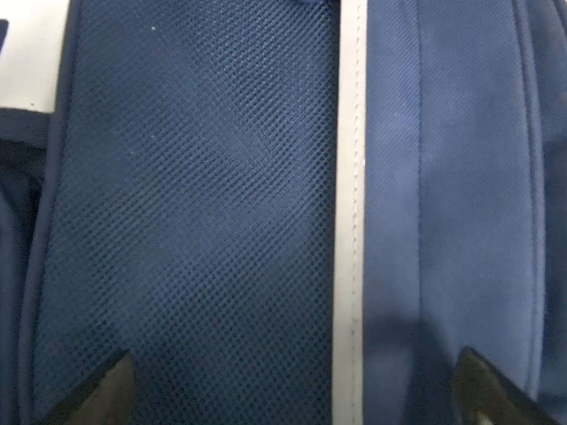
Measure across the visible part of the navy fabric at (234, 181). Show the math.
Real span ≈ 9.2 cm
Endpoints: (59, 179), (332, 183)
Apparent span = √((332 − 59)² + (183 − 179)²) = 273 px
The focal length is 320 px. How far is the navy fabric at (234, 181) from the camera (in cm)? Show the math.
Distance from the camera = focal length × real span / apparent span = 320 × 9.2 / 273 = 10.8 cm
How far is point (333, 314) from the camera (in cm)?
9.9
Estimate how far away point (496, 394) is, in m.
0.074
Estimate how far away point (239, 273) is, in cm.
10.3
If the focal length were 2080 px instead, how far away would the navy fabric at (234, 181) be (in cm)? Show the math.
Distance from the camera = focal length × real span / apparent span = 2080 × 9.2 / 273 = 70.1 cm
